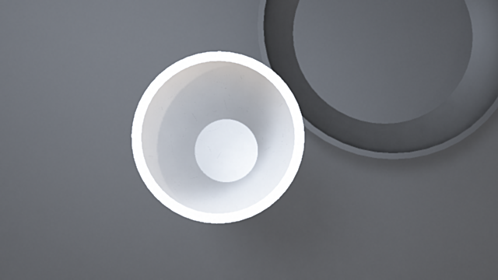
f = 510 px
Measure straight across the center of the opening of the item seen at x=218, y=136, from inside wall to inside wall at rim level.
7cm

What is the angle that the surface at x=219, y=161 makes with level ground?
0 deg

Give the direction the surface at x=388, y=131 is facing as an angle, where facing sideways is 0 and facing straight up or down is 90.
58 deg

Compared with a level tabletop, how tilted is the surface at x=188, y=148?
80 deg

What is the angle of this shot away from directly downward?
5 deg

